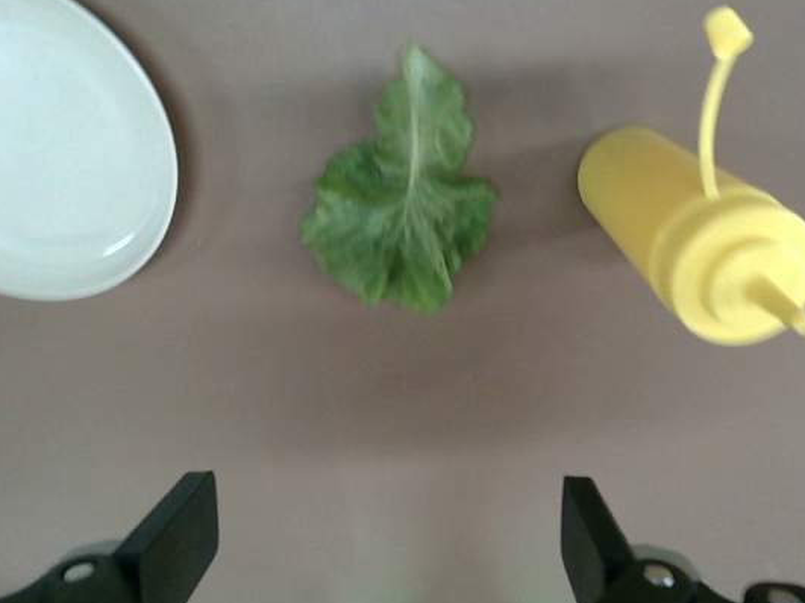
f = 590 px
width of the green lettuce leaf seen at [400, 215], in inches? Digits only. 4.2
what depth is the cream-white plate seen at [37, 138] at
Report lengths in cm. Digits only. 36.4
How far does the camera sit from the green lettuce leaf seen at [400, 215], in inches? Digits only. 14.8
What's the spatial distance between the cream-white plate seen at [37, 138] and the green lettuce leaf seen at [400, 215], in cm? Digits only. 23.3
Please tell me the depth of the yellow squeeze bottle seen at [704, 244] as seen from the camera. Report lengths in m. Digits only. 0.232
